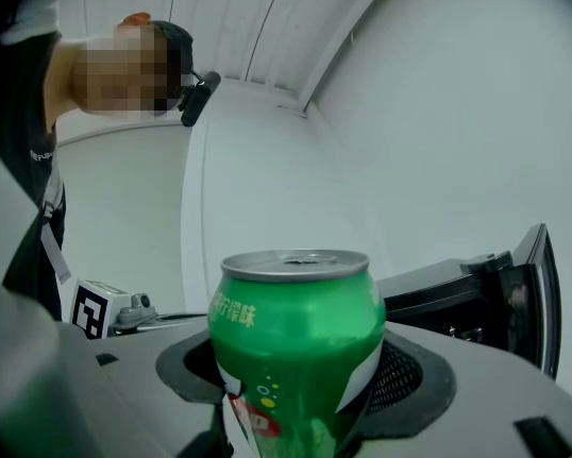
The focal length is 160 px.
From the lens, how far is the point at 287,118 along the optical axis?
4.500 ft

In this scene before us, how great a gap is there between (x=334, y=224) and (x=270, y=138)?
811mm

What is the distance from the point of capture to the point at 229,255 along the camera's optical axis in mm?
733

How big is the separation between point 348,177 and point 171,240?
1241 mm

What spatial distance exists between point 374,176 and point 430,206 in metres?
0.397

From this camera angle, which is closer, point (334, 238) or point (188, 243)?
point (188, 243)

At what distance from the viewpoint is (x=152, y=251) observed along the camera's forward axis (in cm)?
80.0

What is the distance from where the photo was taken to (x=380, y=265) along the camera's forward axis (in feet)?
2.916

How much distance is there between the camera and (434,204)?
614mm

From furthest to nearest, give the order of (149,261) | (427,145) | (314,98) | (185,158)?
(314,98) → (185,158) → (149,261) → (427,145)

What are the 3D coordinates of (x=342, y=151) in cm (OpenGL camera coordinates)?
(42.7, 60.5, -113.7)

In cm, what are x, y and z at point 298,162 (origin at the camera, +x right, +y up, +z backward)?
(8.5, 49.5, -114.5)

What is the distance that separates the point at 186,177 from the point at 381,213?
3.785 ft

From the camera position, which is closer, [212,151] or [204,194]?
[204,194]

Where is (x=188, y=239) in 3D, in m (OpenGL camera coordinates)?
(-0.450, -0.043, -0.689)

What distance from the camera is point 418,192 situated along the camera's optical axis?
27.01 inches

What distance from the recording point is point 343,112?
1.090 meters

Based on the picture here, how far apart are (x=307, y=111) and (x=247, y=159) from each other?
1006 mm

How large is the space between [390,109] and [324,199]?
72.4 centimetres

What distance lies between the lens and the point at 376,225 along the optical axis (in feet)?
3.031

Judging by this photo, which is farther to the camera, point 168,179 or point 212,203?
point 168,179

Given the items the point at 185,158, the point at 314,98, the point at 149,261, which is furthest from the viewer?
the point at 314,98

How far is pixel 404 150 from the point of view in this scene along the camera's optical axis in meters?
0.728
